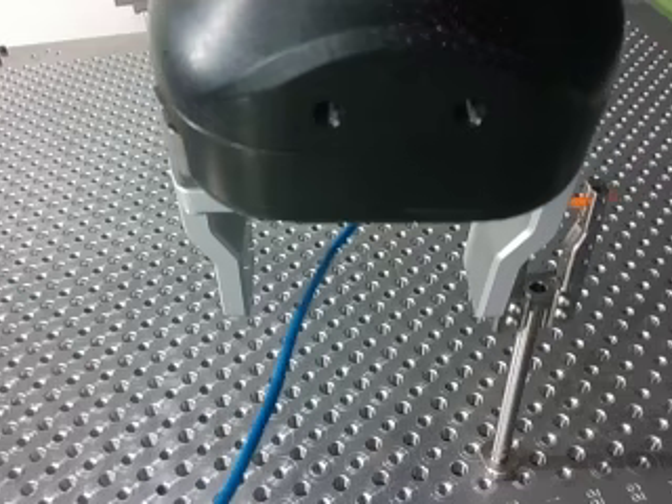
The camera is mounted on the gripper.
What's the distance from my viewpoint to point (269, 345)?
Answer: 39.1 centimetres
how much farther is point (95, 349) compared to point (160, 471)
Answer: 6.7 centimetres
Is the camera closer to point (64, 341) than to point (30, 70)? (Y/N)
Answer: Y
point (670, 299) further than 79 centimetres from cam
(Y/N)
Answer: N
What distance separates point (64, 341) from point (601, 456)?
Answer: 32.1 centimetres
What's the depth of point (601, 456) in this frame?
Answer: 32.4 centimetres
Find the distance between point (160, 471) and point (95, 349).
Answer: 10.4 centimetres
